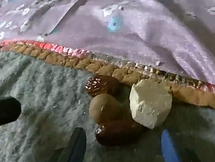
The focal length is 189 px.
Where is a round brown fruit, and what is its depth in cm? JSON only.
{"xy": [104, 108], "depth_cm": 13.0}
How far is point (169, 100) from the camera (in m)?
0.124
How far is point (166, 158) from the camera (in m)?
0.105
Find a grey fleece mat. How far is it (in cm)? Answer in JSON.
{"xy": [44, 87], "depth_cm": 17.8}
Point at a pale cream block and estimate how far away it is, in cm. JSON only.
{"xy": [150, 107], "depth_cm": 11.6}
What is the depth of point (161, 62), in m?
0.164
